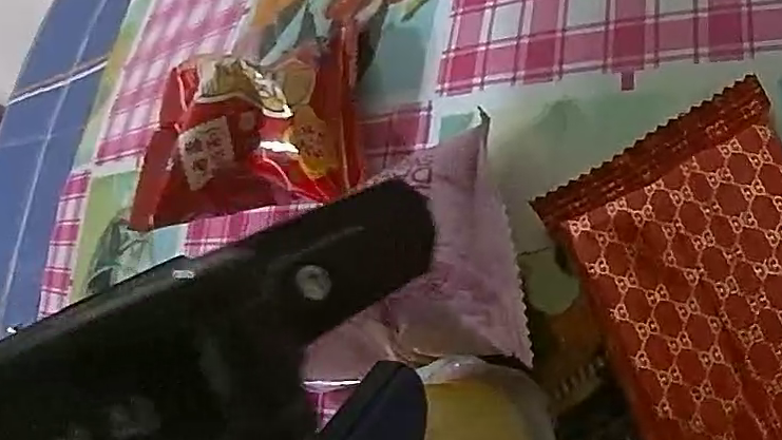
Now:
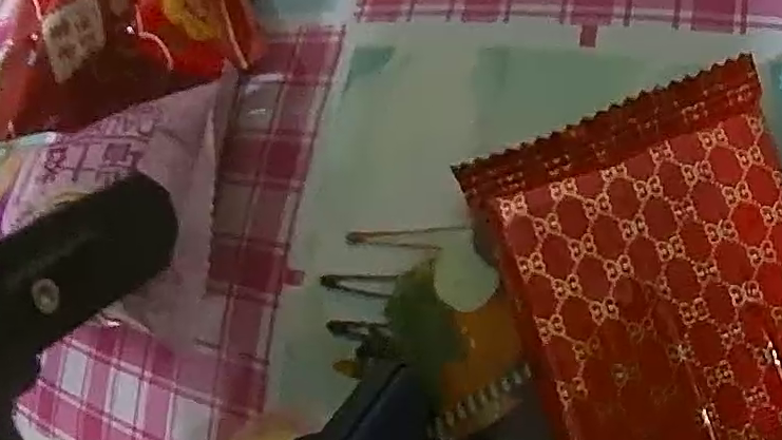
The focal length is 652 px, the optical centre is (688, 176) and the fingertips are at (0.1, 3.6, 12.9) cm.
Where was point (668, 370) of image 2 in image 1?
[712, 337]
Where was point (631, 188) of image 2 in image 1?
[668, 197]
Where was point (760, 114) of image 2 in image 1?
[768, 122]
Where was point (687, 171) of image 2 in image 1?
[711, 177]
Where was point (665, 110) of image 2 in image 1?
[691, 131]
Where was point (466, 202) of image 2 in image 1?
[545, 227]
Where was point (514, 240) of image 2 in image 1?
[582, 251]
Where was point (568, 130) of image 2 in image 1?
[616, 159]
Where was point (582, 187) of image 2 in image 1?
[630, 202]
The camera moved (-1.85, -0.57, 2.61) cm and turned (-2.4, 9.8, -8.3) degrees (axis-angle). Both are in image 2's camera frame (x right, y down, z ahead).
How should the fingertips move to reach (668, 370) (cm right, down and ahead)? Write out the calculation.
Match in image 1: (712, 337)
Lens distortion: small
Without the rotation = (712, 337) rotated by (2.4, -9.8, 8.3) degrees = (579, 304)
Shift in x = 579 - 668 = -89 px
Pixels from centre = 579 - 688 = -109 px
Depth = (focal length · move right - pixels from centre · move ahead) / shift = (652 · (-1.85) - (-109) · 2.61) / (-89) = (-1206.2 - (-284.49)) / (-89) = -921.71 / (-89) = 10.4 cm
Right of the camera = (x - centre x) · depth / focal length = (668 - 688) · 10.4 / 652 = -0.3 cm
Down from the camera = (y - centre y) · depth / focal length = (370 - 176) · 10.4 / 652 = 3.1 cm
From the fingertips = (right, down, depth) - fingertips = (-0.3, 3.1, 10.4) - (0.1, 3.6, 12.9) = (-0.4, -0.5, -2.5) cm
If I closed now, would that point be between the fingertips? maybe
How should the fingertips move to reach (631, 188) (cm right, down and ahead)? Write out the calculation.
Match in image 1: (668, 197)
Lens distortion: small
Without the rotation = (668, 197) rotated by (2.4, -9.8, 8.3) degrees = (554, 158)
Shift in x = 554 - 631 = -77 px
Pixels from centre = 554 - 688 = -134 px
Depth = (focal length · move right - pixels from centre · move ahead) / shift = (652 · (-1.85) - (-134) · 2.61) / (-77) = (-1206.2 - (-349.74)) / (-77) = -856.46 / (-77) = 11.1 cm
Right of the camera = (x - centre x) · depth / focal length = (631 - 688) · 11.1 / 652 = -1.0 cm
Down from the camera = (y - centre y) · depth / focal length = (188 - 176) · 11.1 / 652 = 0.2 cm
From the fingertips = (right, down, depth) - fingertips = (-1.0, 0.2, 11.1) - (0.1, 3.6, 12.9) = (-1.1, -3.4, -1.8) cm
If I closed now, would that point be between the fingertips? no
